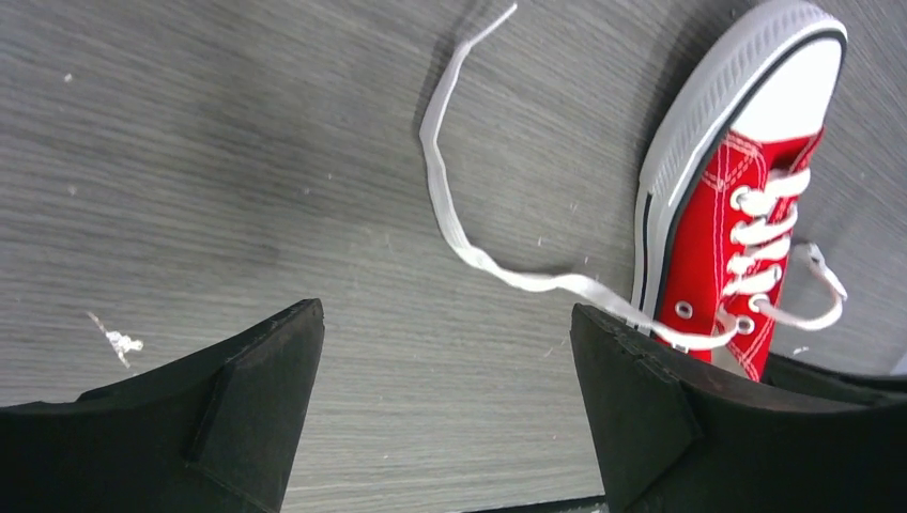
Q1. What is the forward (approach-axis) distance from the jaw tips to the shoe at (738, 136)? Answer in a sentence.
A1. In the pointing direction, the distance still to close between the jaws and the shoe at (738, 136) is 0.085 m.

Q2. Left or right of the claw is the shoe at (738, 136)? Answer in a sentence.
A2. Measured against the claw, the shoe at (738, 136) lies right.

